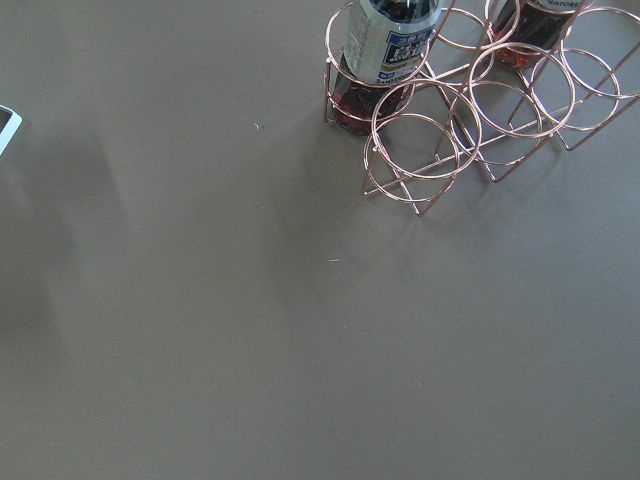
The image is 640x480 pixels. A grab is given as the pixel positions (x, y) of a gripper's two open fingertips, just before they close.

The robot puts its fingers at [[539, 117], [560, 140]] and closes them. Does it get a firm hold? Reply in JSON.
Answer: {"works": true}

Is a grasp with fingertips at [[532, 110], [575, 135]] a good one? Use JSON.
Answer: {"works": true}

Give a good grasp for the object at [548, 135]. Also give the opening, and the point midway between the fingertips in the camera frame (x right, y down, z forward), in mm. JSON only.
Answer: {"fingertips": [[536, 122], [561, 142]], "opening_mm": 27, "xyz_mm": [195, -94, 398]}

